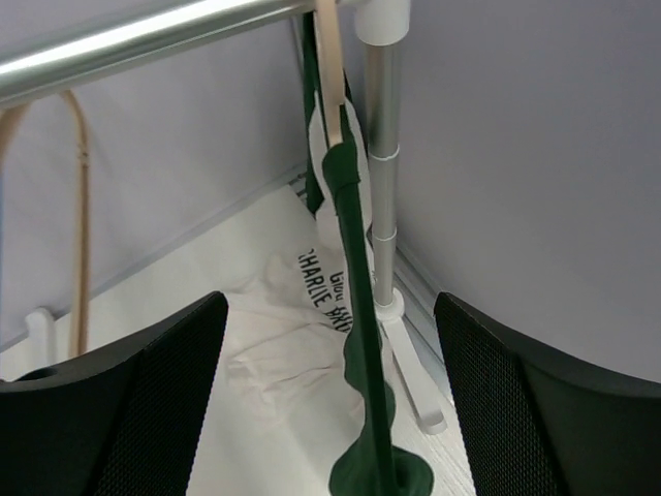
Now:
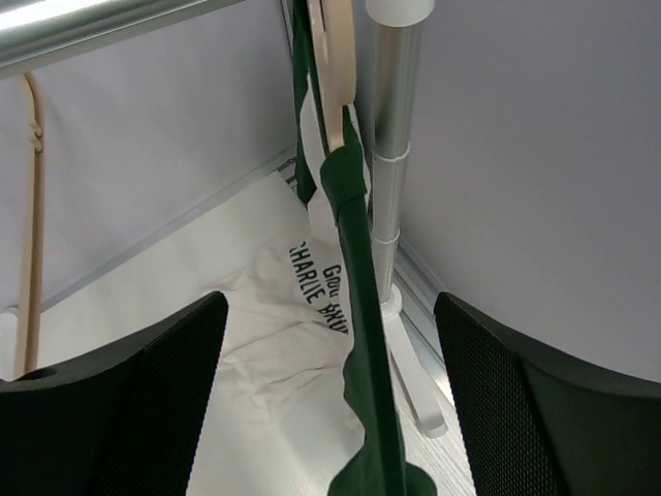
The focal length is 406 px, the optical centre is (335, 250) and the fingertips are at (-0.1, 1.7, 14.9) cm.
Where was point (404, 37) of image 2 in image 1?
[387, 53]
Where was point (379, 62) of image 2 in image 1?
[369, 77]
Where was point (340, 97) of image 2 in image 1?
[335, 96]
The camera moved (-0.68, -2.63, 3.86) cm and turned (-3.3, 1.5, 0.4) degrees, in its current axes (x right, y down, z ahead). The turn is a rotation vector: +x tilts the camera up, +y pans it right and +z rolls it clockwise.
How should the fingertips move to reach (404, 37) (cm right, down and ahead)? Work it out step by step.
Same point in image 1: (387, 53)
Lens distortion: small
Corrected for the turn = (387, 53) rotated by (3.3, -1.5, -0.4) degrees = (376, 24)
Disparity in x = 376 - 404 = -28 px
Pixels from centre = 376 - 335 = 41 px
Depth = (focal length * move right - pixels from centre * move ahead) / disparity = (406 * (-0.68) - 41 * 3.86) / (-28) = (-276.08 - 158.26) / (-28) = -434.34 / (-28) = 15.5 cm
Right of the camera = (x - centre x) * depth / focal length = (404 - 335) * 15.5 / 406 = 2.6 cm
Down from the camera = (y - centre y) * depth / focal length = (37 - 250) * 15.5 / 406 = -8.1 cm
From the fingertips = (right, down, depth) - fingertips = (2.6, -8.1, 15.5) - (-0.1, 1.7, 14.9) = (2.7, -9.8, 0.6) cm
Between the fingers? no
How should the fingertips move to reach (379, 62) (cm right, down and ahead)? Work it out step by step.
Same point in image 1: (369, 77)
Lens distortion: small
Corrected for the turn = (369, 77) rotated by (3.3, -1.5, -0.4) degrees = (358, 49)
Disparity in x = 358 - 379 = -21 px
Pixels from centre = 358 - 335 = 23 px
Depth = (focal length * move right - pixels from centre * move ahead) / disparity = (406 * (-0.68) - 23 * 3.86) / (-21) = (-276.08 - 88.78) / (-21) = -364.86 / (-21) = 17.4 cm
Right of the camera = (x - centre x) * depth / focal length = (379 - 335) * 17.4 / 406 = 1.9 cm
Down from the camera = (y - centre y) * depth / focal length = (62 - 250) * 17.4 / 406 = -8.1 cm
From the fingertips = (right, down, depth) - fingertips = (1.9, -8.1, 17.4) - (-0.1, 1.7, 14.9) = (2.0, -9.8, 2.5) cm
Between the fingers? no
